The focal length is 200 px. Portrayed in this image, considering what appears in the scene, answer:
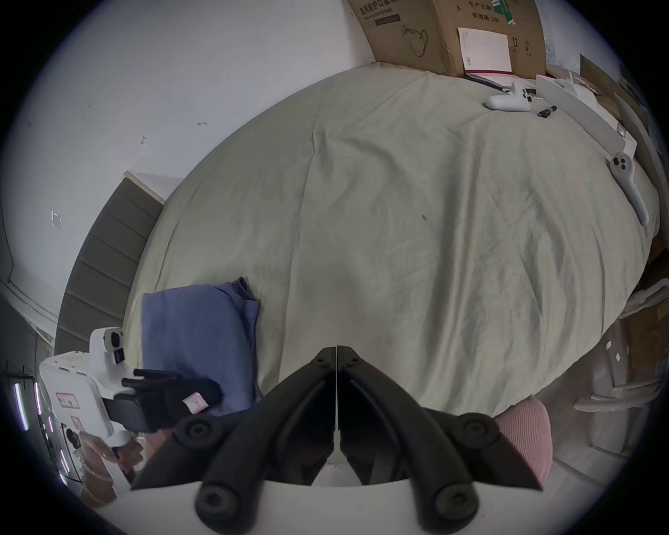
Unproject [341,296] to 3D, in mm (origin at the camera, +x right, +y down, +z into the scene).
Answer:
(7, 25, 170)

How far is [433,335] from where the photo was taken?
127 millimetres

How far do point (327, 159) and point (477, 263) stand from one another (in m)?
0.24

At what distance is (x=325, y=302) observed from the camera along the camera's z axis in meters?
0.17

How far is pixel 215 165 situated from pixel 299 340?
716 mm

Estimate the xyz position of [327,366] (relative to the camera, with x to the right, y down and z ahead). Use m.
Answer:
(-0.003, 0.046, 0.085)

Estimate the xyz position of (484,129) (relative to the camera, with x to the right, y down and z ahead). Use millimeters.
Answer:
(213, -195, 179)

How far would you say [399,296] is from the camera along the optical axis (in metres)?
0.15

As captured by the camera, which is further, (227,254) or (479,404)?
(227,254)

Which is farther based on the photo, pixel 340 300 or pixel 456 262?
pixel 340 300

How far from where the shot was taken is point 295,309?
0.18 meters

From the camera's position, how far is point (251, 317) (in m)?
0.20

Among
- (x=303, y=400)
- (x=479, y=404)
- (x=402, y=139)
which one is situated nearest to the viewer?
(x=303, y=400)

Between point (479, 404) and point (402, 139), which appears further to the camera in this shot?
point (402, 139)

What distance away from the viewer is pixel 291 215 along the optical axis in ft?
0.80

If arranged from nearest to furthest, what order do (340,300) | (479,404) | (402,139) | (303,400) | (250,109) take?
(303,400), (479,404), (340,300), (402,139), (250,109)

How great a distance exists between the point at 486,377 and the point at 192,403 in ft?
0.81

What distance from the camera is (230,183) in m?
0.40

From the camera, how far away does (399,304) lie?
0.483ft

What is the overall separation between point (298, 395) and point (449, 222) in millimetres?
172

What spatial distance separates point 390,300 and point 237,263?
0.21 metres

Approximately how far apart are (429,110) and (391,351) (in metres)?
0.36

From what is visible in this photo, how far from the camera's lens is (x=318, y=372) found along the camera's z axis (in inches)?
3.09
